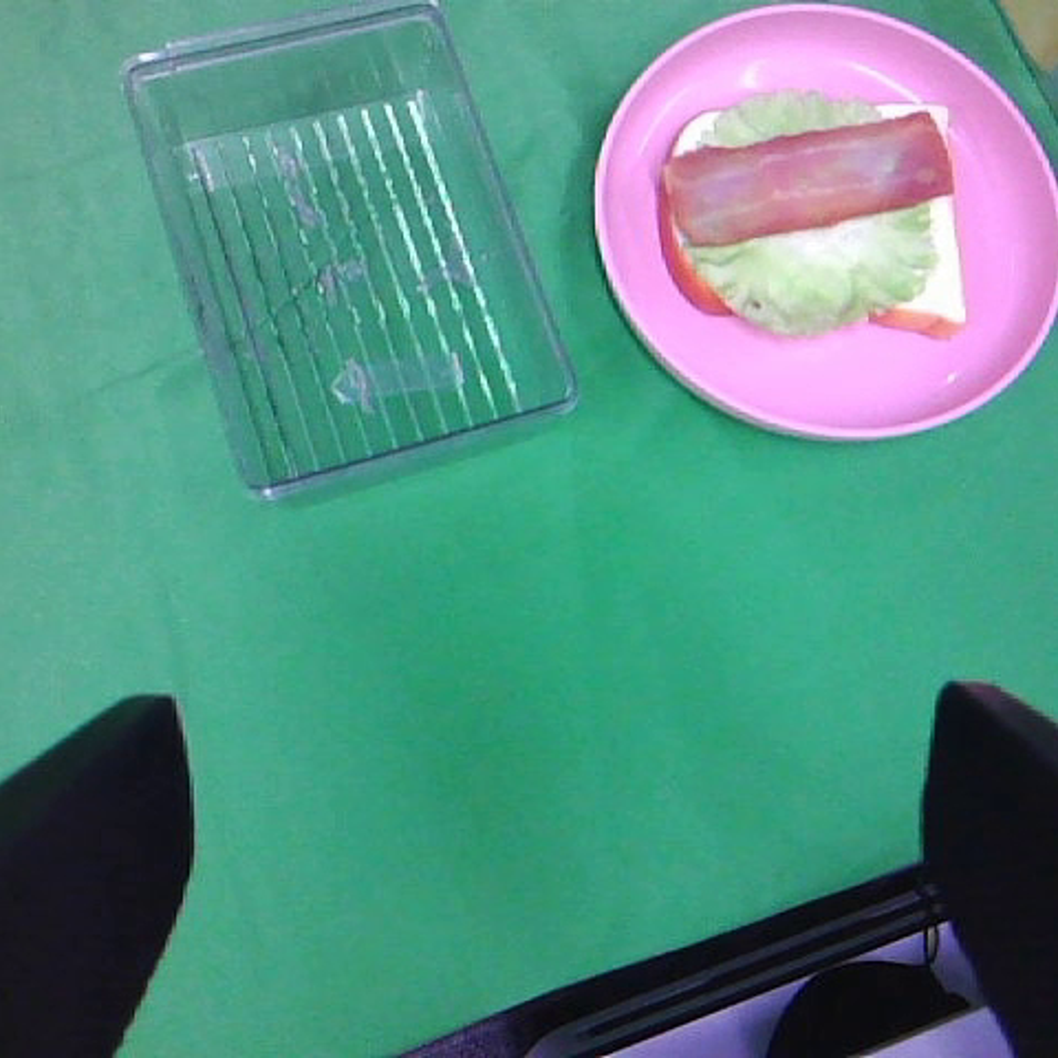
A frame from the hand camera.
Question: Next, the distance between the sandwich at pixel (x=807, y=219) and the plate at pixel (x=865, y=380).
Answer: 7.5 cm.

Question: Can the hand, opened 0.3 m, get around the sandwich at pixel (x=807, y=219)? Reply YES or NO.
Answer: YES.

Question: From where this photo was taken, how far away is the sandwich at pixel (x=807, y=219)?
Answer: 47.4 cm.

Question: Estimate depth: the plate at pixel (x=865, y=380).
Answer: 48.5 cm.

